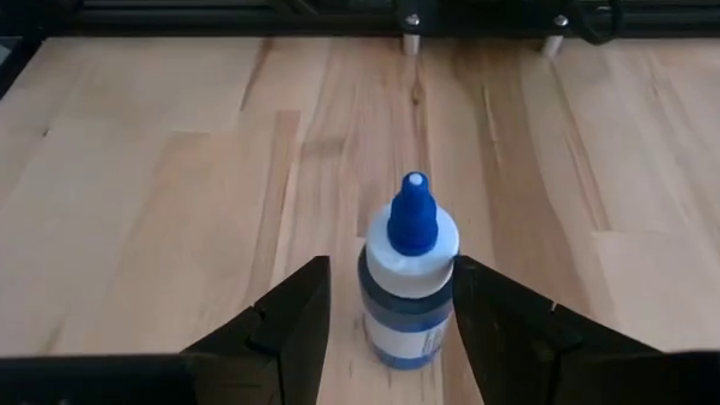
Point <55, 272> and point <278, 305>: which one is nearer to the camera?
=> Point <278, 305>.
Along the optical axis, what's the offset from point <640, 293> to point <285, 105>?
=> 78 millimetres.
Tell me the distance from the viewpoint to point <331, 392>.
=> 176 millimetres.
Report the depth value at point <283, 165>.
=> 247 millimetres.
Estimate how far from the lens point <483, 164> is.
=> 243 millimetres.
